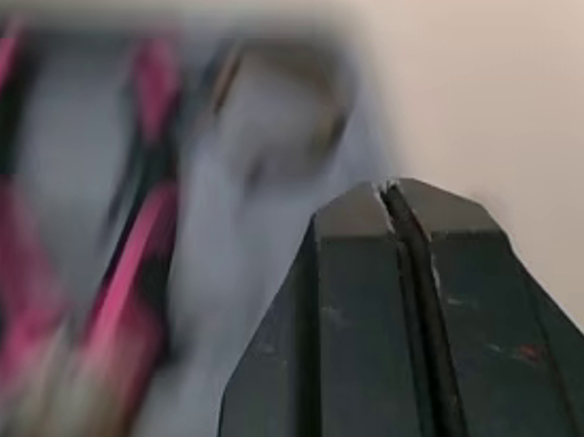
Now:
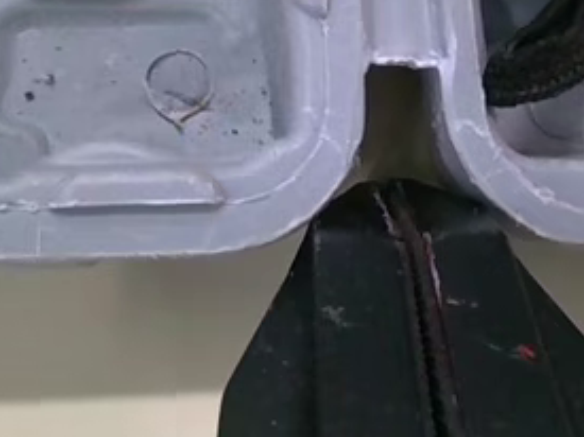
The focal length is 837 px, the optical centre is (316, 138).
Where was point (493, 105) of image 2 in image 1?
out of view
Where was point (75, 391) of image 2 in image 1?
out of view
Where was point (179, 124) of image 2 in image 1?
out of view
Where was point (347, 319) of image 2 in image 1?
on the gripper
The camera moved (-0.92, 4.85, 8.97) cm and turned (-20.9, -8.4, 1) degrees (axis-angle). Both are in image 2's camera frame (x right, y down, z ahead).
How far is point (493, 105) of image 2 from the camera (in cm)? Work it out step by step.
Match in image 1: out of view, so can't triangulate
Depth by eye ≈ 9.8 cm
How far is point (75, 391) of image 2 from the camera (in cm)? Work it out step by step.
Match in image 1: out of view, so can't triangulate
Depth by eye ≈ 9.3 cm
